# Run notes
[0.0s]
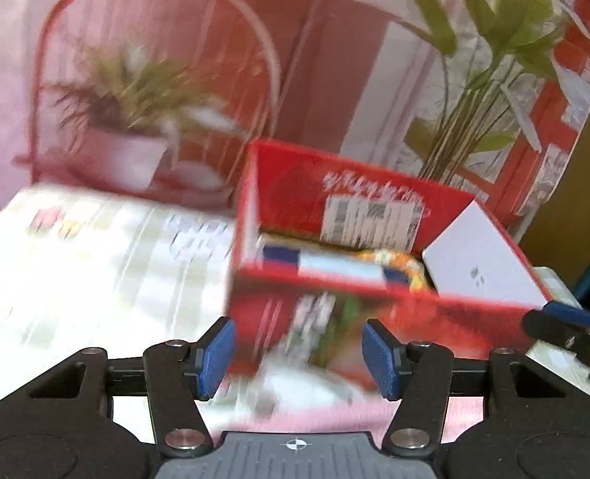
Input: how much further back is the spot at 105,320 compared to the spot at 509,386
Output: 251 millimetres
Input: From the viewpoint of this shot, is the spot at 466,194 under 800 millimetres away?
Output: Yes
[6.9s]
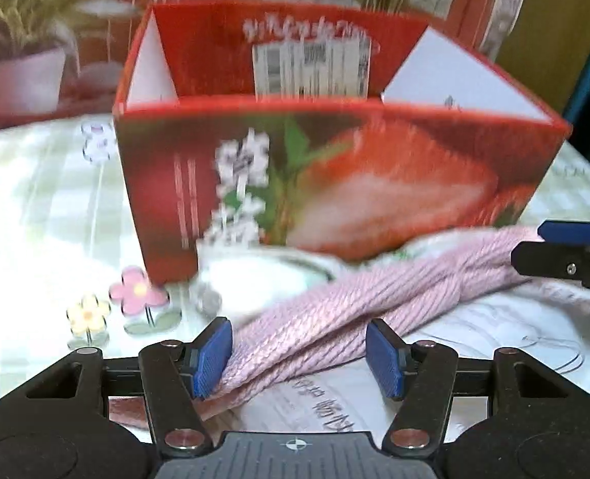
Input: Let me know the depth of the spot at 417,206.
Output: 234 millimetres
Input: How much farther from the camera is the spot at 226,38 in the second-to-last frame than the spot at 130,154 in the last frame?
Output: 277 millimetres
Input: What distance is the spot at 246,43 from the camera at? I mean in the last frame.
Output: 336 millimetres
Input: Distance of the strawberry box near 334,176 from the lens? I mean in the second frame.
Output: 200 millimetres
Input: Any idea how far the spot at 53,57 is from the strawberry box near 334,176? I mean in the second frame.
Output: 414 millimetres
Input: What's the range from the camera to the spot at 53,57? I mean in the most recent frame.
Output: 364 millimetres
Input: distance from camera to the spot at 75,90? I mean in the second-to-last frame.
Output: 471 millimetres
